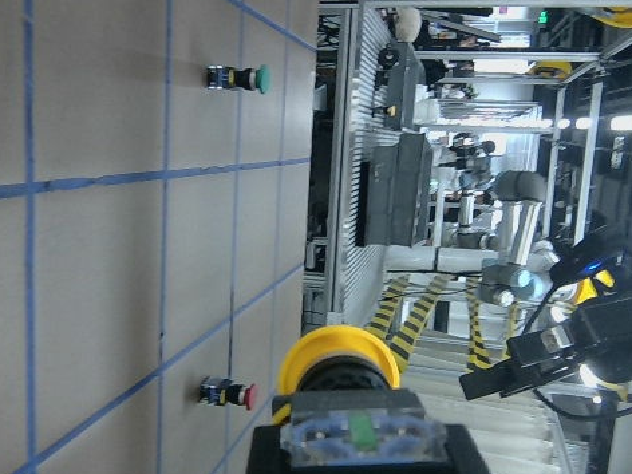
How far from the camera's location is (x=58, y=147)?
53.7 centimetres

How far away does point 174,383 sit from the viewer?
0.81m

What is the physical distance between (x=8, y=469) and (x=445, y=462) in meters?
0.49

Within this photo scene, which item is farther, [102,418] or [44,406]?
[102,418]

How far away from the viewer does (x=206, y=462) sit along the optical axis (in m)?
0.95

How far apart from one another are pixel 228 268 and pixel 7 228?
1.643 ft

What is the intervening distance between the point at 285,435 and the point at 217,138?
2.543 feet

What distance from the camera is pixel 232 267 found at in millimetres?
990

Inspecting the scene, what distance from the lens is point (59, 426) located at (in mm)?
573

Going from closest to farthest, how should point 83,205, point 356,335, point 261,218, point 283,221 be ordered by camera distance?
point 356,335 → point 83,205 → point 261,218 → point 283,221

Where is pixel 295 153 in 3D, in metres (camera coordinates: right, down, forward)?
(-0.044, -0.175, 1.301)

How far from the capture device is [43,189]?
0.52m

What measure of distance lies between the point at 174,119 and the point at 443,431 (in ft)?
2.18

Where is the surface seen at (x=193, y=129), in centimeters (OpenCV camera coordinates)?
(-15.9, -14.0, 80.5)

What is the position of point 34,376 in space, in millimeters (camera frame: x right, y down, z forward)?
(-243, 121, 532)

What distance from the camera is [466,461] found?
0.443 feet

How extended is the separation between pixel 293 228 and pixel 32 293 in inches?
33.32

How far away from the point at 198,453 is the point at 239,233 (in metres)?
0.34

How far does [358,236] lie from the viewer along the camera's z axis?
2.25m

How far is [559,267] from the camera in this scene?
577 millimetres

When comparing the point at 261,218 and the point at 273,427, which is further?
the point at 261,218

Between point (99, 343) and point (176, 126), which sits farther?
point (176, 126)

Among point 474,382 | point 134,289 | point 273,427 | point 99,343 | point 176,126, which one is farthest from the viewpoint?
point 176,126
